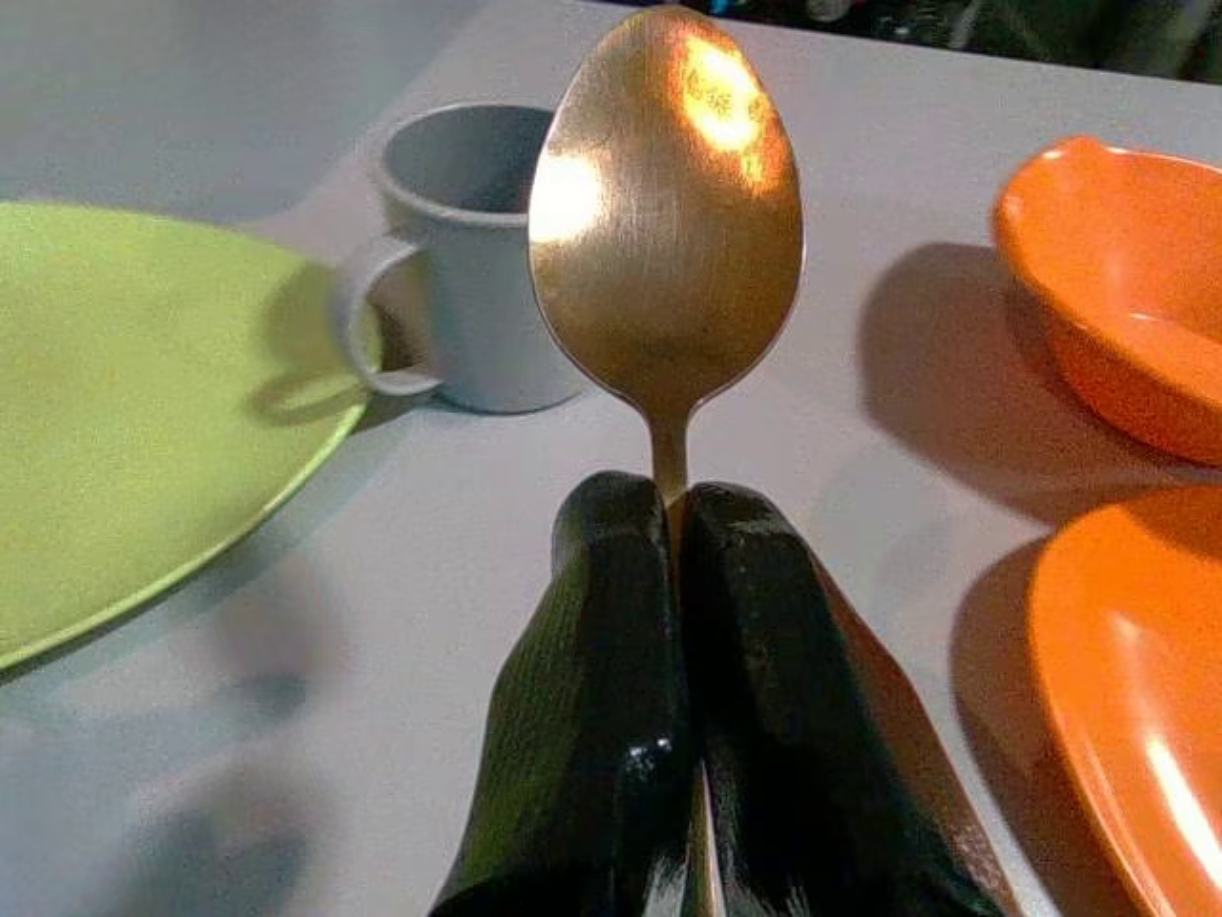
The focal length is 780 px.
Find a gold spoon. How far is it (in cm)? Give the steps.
Location: (667, 201)
Opposite edges: (529, 213), (780, 328)
Size in pixels = sqrt((780 - 529)^2 + (328 - 213)^2) = 276 px
Real size: about 4.1 cm
Distance = focal length * real size / size in pixels = 780 * 4.1 / 276 = 11.6 cm
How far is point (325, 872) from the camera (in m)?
0.165
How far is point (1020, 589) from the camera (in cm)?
22.9
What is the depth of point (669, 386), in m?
0.116
